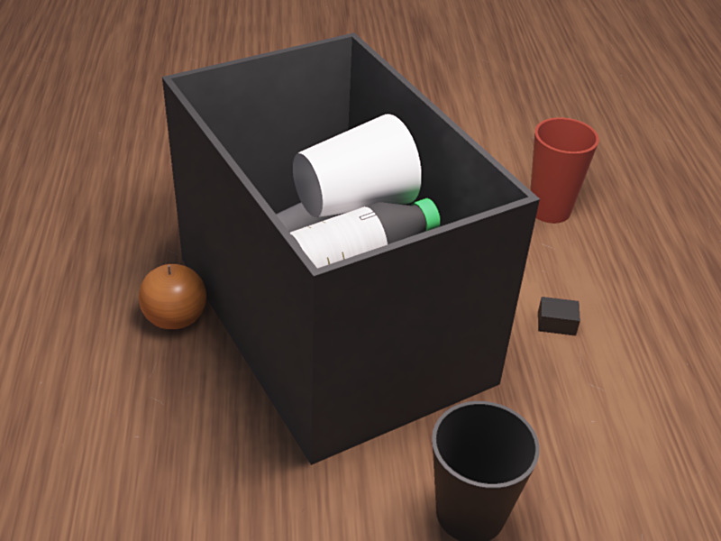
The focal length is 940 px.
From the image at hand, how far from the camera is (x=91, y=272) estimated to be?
0.97 meters

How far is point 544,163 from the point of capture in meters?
1.02

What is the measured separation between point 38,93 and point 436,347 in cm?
71.6

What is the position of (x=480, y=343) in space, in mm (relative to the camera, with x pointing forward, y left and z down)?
(822, -106, 64)

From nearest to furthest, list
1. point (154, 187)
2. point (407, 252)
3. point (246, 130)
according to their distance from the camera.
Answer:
1. point (407, 252)
2. point (246, 130)
3. point (154, 187)

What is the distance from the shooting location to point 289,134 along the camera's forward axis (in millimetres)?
958

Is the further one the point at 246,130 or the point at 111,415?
the point at 246,130

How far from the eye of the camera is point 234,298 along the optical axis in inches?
33.81

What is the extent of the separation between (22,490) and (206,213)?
284 mm

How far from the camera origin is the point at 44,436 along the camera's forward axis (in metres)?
0.82

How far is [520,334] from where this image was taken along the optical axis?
0.93 metres

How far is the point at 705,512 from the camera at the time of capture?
787mm

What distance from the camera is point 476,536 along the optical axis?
29.33 inches

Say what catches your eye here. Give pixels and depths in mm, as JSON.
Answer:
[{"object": "cup", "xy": [561, 167], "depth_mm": 1008}, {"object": "block", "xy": [559, 316], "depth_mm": 926}]

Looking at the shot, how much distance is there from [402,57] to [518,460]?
751 mm

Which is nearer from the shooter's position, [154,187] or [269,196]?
[269,196]

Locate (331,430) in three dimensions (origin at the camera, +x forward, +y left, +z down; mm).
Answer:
(789, 25, 135)

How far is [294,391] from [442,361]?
130mm
